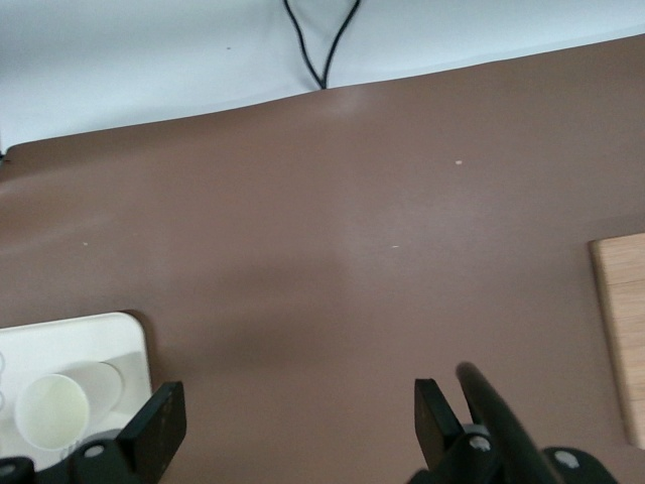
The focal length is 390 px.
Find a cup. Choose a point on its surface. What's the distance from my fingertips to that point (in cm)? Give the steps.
Where the fingertips would meet: at (299, 385), depth ~ 16.4 cm
Cup: at (58, 405), depth ~ 39.4 cm
Ahead = object depth - fingertip depth = 39.4 - 16.4 = 23.0 cm
Right of the fingertips ~ -26.0 cm
Down from the fingertips ~ 10.6 cm
Straight-line distance = sqrt(ahead**2 + right**2 + down**2) = sqrt(23.0**2 + (-26.0)**2 + 10.6**2) = 36.3 cm
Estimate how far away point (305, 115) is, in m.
0.48
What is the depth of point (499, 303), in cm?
45.9
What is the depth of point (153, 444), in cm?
12.2
